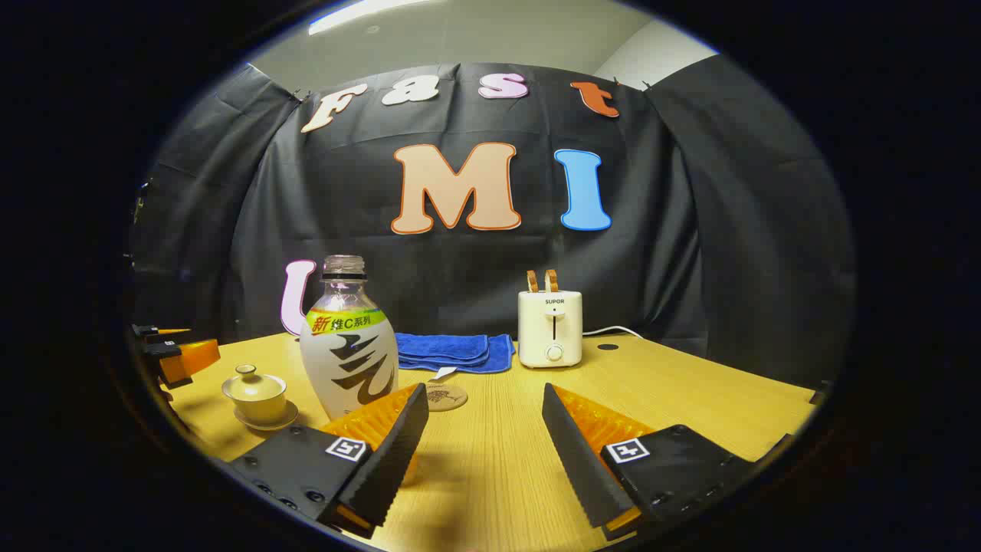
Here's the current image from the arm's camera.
(1) Tell me which of the folded towel and the coaster is more distant from the lens.
Solution: folded towel
(2) Tell me which of the toaster and the bottle is more distant from the lens.
Solution: toaster
(3) Does the toaster surpass 9.2 centimetres in width?
Solution: yes
